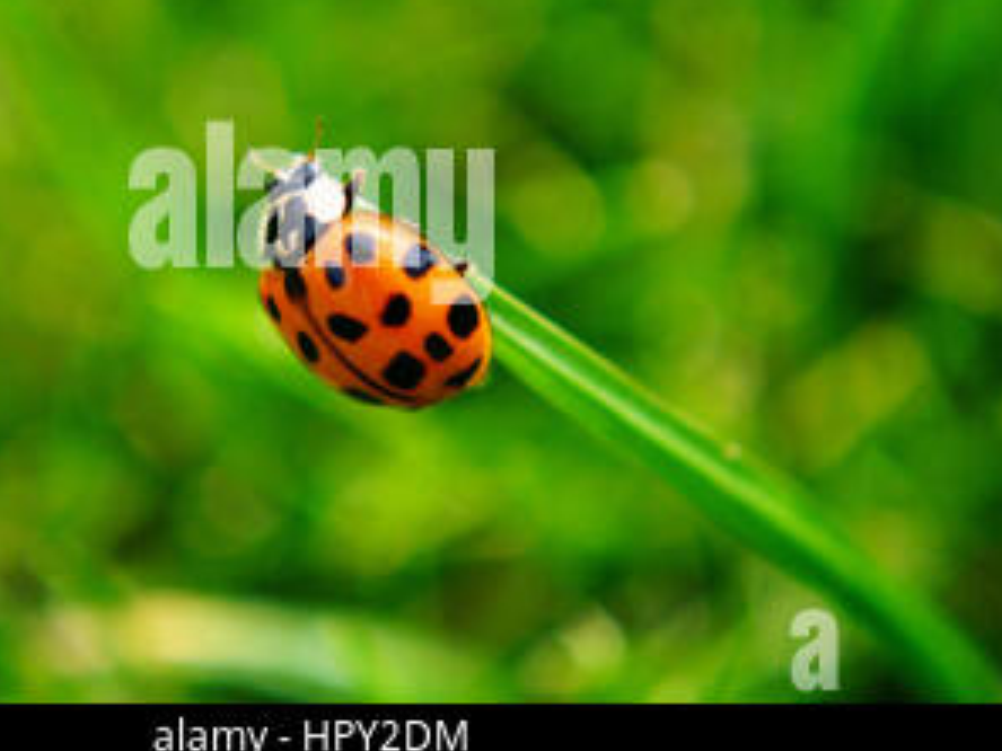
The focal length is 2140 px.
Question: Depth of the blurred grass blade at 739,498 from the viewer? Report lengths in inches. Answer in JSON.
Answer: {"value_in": 2.0}

